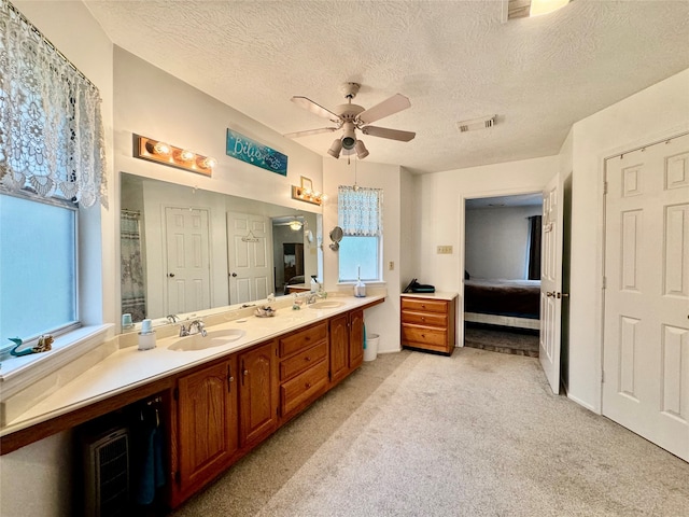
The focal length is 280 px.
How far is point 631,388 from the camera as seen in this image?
6.84 ft

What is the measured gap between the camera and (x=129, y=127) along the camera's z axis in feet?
5.49

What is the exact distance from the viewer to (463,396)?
8.50 ft

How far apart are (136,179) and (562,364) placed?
4025 mm

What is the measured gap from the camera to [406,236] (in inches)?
155

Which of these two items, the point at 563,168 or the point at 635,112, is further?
the point at 563,168

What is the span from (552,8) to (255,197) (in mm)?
2261

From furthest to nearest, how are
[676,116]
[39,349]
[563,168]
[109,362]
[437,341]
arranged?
[437,341]
[563,168]
[676,116]
[109,362]
[39,349]

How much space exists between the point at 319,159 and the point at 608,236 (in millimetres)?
2889

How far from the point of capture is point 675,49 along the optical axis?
1.61 meters

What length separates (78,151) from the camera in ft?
3.93

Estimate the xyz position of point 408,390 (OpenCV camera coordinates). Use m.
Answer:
(0.63, 1.29, 2.72)

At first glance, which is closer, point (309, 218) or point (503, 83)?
point (503, 83)

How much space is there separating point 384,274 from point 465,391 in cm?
161

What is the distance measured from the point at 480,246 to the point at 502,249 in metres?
0.48

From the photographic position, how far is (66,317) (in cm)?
138

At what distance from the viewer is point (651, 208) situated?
1.96 meters

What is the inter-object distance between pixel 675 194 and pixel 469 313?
10.7 feet

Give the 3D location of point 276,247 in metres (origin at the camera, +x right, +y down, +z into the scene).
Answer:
(-0.69, -0.11, 2.81)

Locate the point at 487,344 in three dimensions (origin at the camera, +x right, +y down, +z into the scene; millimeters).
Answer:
(2074, 1244, 4035)

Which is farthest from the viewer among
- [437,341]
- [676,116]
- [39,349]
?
[437,341]

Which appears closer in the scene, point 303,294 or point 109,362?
point 109,362

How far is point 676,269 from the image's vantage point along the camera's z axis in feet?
6.07
